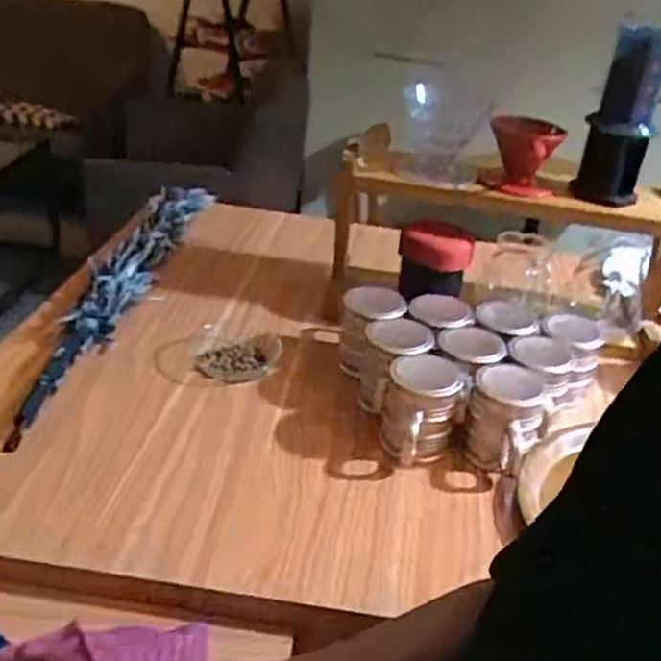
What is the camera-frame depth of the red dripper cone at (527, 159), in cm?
90.5
